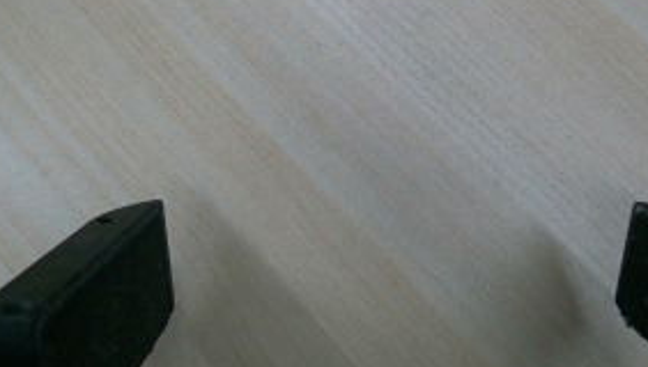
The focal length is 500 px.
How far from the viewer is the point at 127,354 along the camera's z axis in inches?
2.99

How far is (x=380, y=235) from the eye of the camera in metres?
0.112

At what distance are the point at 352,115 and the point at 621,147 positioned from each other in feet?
0.209

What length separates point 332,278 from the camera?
0.364 feet

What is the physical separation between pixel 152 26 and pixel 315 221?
63mm

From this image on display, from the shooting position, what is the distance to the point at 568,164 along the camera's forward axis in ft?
0.372

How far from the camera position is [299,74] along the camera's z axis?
0.395 ft

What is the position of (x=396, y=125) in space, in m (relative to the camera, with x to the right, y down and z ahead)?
(0.017, -0.014, 0.117)

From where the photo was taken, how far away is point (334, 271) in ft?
0.365

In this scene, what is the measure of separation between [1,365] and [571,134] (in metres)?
0.115

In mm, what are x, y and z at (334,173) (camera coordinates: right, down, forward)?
(3, -2, 115)

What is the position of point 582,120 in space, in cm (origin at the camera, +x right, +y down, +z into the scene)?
(6.1, -1.5, 11.5)

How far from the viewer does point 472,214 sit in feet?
0.368

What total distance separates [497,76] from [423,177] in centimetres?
3.1

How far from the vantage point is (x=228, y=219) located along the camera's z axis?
0.376ft

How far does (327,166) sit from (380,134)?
0.048ft

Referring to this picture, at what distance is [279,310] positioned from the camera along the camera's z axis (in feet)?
0.361

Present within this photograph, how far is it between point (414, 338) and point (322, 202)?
1.42 inches
